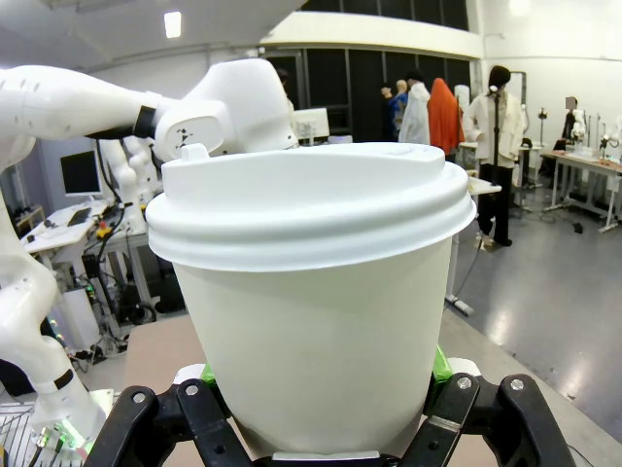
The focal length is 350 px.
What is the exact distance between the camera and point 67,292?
1.89 m

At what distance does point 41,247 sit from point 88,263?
1.080 ft

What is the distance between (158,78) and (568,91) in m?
7.32

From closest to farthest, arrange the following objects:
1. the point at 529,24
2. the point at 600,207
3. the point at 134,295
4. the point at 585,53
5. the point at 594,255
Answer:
the point at 134,295, the point at 594,255, the point at 600,207, the point at 585,53, the point at 529,24

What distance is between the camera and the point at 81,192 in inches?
99.79

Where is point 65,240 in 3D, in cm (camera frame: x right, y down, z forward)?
(-146.4, 0.3, 175.5)

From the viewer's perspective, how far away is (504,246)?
317.0 cm

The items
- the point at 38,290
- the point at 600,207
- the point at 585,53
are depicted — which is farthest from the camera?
the point at 585,53

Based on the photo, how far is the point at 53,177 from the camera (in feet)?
14.71

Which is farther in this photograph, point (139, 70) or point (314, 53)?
point (314, 53)

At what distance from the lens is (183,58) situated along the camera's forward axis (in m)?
5.29

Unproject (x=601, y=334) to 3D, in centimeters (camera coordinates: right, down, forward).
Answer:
(194.5, 63.0, 174.1)

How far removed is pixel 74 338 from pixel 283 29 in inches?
220.69

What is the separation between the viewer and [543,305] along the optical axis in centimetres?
216.6

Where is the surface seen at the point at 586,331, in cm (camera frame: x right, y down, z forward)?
(184.0, 60.8, 180.1)

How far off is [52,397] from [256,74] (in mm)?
732

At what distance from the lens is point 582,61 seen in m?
4.31

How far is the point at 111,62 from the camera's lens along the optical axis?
15.850 ft

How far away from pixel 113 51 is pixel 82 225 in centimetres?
369.1

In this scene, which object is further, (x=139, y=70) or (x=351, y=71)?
(x=351, y=71)

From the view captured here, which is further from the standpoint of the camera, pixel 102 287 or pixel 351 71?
pixel 351 71

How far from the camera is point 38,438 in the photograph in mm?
524

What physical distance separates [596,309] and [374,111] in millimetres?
5473
